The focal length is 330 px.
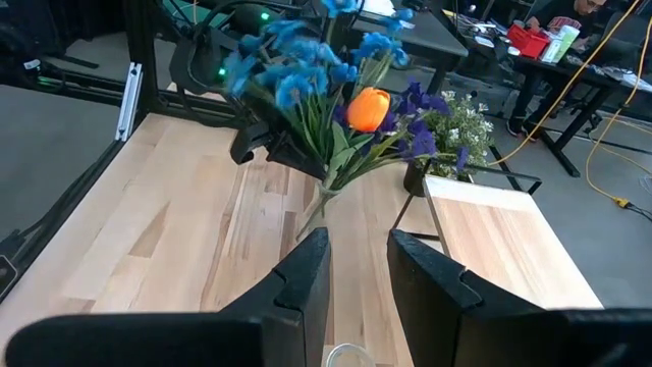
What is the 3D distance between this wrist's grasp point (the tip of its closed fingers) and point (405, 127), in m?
0.274

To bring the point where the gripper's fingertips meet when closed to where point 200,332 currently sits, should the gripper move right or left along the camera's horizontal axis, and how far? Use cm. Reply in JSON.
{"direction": "left", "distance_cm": 2.5}

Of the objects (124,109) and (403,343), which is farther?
(124,109)

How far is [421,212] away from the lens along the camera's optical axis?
2.241 ft

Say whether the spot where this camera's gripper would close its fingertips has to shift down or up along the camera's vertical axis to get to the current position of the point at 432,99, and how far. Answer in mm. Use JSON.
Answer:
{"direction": "up", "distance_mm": 115}

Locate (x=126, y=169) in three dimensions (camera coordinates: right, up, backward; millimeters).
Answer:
(-358, 25, -571)

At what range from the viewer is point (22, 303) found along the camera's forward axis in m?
0.384

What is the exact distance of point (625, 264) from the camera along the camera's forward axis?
2083 mm

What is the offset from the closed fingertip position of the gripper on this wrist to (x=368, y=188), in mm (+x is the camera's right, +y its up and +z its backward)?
(66, 10, -590)

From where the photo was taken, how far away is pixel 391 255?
0.098 metres

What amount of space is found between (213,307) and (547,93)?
3.358m

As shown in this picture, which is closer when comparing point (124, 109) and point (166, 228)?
point (166, 228)

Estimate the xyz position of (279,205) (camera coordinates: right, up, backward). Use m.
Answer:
(-0.095, -0.039, -0.601)

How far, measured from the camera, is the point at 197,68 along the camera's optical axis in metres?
0.373

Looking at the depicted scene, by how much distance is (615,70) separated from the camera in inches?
95.29

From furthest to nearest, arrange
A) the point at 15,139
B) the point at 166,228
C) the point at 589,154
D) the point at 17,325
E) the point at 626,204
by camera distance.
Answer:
the point at 589,154 → the point at 626,204 → the point at 15,139 → the point at 166,228 → the point at 17,325

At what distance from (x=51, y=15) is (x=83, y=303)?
2.487m

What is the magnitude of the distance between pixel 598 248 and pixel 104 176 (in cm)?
269.0

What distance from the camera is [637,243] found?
2.290 meters

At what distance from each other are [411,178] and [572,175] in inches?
109.88

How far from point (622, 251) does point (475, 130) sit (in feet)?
7.793

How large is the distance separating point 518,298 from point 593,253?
2644 mm

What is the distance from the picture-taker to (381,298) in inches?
20.12

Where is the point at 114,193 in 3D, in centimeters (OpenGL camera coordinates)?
(-35.1, -1.5, -52.8)

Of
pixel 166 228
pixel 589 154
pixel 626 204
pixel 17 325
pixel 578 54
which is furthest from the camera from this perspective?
pixel 589 154

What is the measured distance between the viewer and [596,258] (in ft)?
6.761

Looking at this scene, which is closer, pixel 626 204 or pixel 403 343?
pixel 403 343
